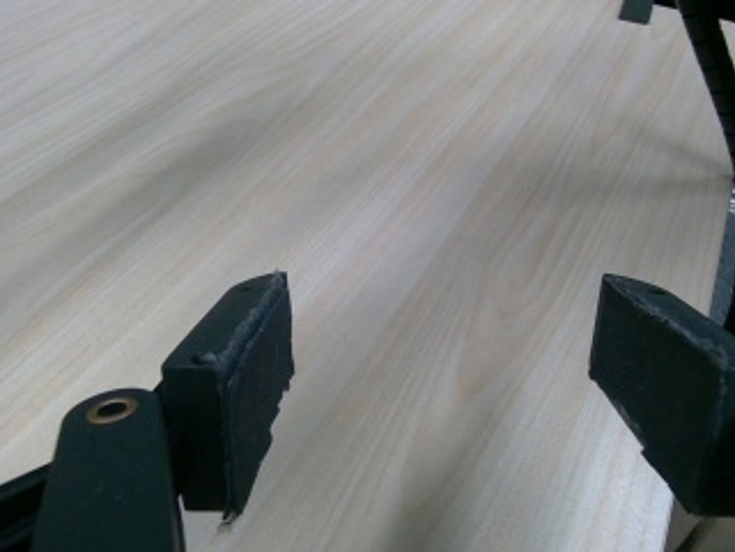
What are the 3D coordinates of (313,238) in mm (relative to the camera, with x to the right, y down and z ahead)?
(-23, -16, 216)

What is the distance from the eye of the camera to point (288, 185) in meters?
0.24

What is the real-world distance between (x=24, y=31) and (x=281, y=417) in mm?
333

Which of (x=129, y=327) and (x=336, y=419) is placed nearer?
(x=336, y=419)

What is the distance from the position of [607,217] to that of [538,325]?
72 millimetres

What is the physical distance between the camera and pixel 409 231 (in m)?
0.22

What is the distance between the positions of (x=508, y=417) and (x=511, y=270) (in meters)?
0.06

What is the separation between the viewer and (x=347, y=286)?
0.20 m

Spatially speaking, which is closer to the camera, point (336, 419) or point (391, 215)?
point (336, 419)

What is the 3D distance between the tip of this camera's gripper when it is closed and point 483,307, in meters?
0.08

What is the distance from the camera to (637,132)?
0.26m

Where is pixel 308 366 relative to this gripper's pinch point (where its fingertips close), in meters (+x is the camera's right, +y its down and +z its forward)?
(-0.038, 0.025, 0.066)

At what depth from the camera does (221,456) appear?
0.235ft

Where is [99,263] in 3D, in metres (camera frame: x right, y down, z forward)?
(-0.109, -0.005, 0.211)

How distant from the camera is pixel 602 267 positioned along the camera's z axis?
201mm

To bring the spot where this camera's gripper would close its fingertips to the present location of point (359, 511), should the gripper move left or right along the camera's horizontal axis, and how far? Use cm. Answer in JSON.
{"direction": "left", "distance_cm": 1.9}

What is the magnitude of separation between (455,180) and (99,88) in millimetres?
213

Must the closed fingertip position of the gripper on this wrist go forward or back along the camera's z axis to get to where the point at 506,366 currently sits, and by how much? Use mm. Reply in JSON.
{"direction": "forward", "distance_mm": 62}

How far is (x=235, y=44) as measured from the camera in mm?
323

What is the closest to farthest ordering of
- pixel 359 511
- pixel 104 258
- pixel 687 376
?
1. pixel 687 376
2. pixel 359 511
3. pixel 104 258

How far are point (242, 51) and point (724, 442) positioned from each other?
1.069ft

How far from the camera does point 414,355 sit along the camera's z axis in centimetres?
17.9

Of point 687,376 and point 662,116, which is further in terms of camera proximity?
point 662,116

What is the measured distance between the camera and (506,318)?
7.37 inches

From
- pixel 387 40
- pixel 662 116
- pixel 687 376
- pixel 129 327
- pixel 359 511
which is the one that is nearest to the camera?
pixel 687 376

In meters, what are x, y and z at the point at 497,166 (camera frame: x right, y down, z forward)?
(0.064, -0.054, 0.242)

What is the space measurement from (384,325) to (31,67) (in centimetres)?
28.0
